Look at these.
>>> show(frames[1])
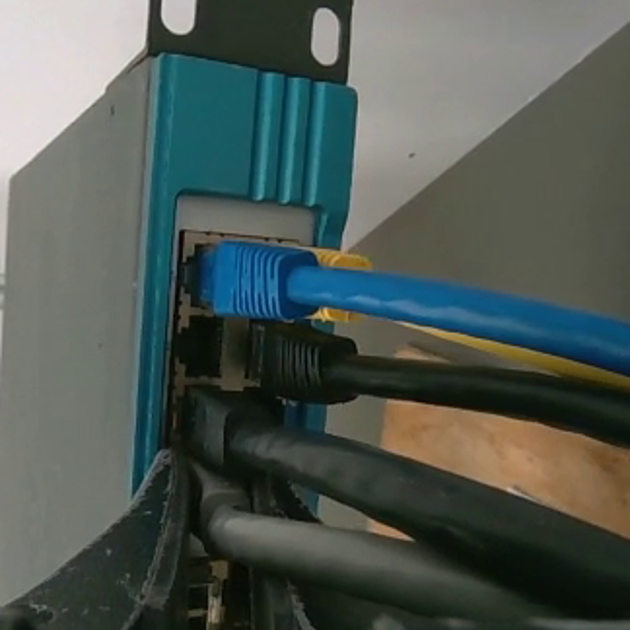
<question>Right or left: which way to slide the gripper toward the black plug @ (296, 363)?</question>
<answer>right</answer>
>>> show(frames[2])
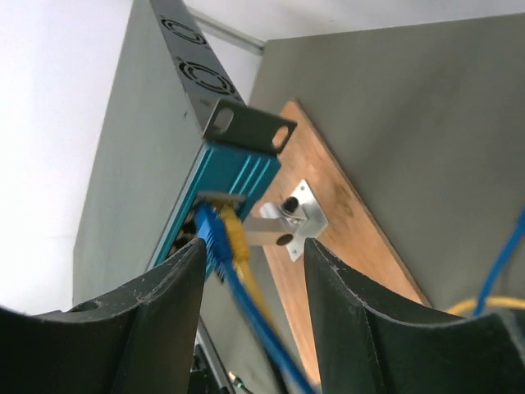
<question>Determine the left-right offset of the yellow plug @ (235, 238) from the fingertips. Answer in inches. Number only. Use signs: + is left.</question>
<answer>0.4</answer>
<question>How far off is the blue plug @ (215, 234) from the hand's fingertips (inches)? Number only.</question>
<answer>0.8</answer>
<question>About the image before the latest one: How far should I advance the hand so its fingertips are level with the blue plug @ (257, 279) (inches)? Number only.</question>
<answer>0.4</answer>
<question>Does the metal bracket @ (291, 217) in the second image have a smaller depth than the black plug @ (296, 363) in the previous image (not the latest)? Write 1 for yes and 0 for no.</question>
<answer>0</answer>
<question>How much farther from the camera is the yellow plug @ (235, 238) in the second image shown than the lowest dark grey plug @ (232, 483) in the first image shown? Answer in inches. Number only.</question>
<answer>1.3</answer>
